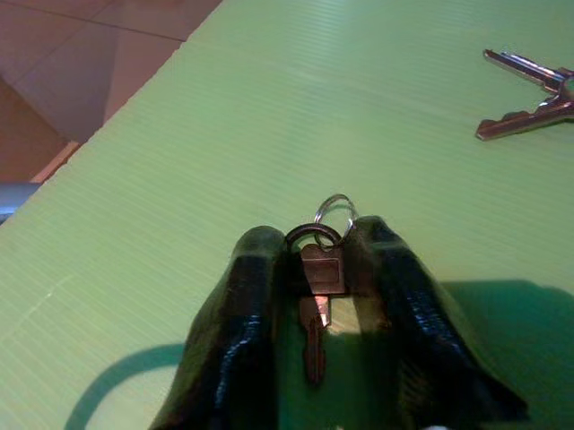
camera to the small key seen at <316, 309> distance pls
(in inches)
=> 4.2 in
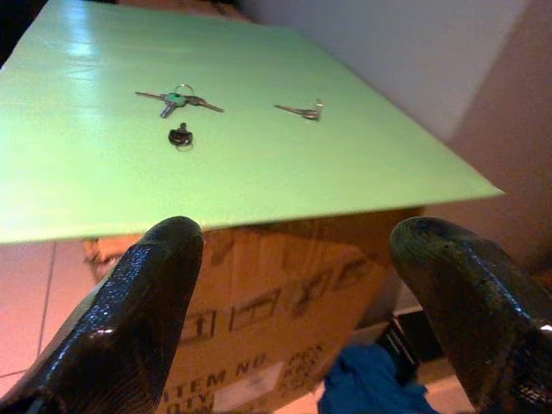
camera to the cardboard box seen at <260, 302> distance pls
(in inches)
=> 13.5 in
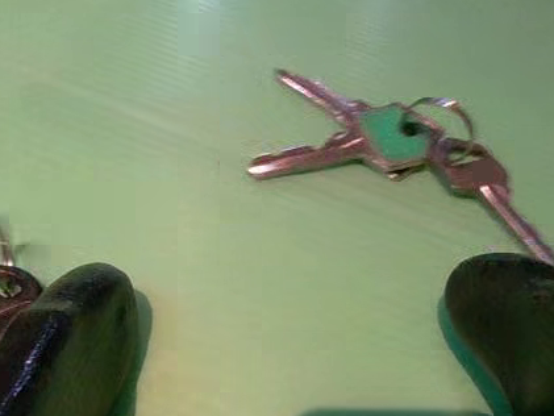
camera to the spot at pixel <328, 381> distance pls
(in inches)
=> 4.0 in
